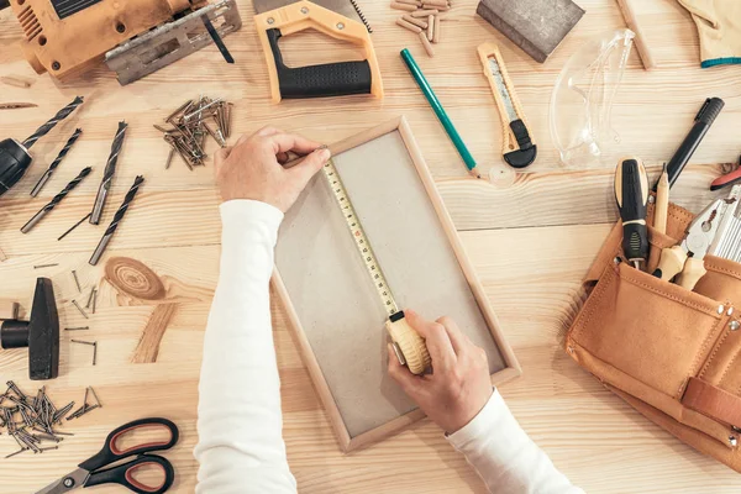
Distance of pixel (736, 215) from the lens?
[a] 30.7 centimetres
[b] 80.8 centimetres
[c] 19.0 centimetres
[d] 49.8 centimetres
[b] 80.8 centimetres
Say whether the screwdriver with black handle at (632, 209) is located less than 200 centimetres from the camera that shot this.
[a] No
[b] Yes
[b] Yes
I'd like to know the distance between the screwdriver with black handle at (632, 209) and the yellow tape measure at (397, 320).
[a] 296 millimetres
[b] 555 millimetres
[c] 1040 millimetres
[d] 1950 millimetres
[a] 296 millimetres
